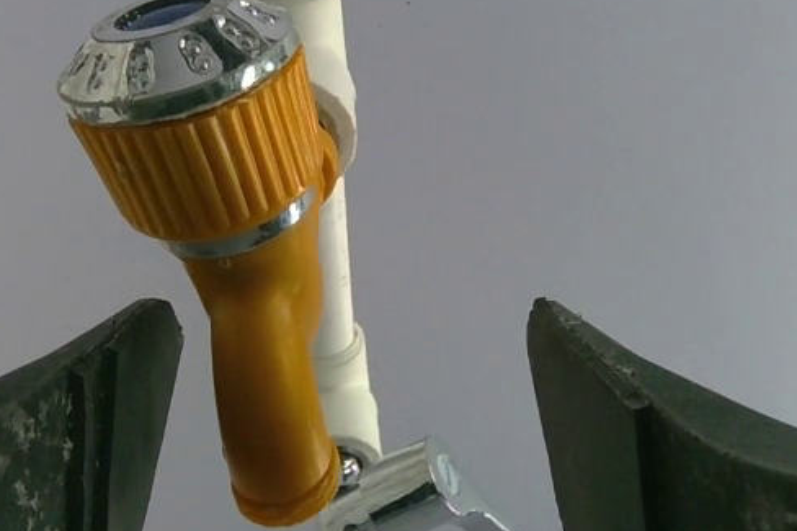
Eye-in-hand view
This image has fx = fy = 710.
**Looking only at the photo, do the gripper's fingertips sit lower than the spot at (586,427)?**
no

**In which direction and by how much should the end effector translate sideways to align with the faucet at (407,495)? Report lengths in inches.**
0.6 to the right

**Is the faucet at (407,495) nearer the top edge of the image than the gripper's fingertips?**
no

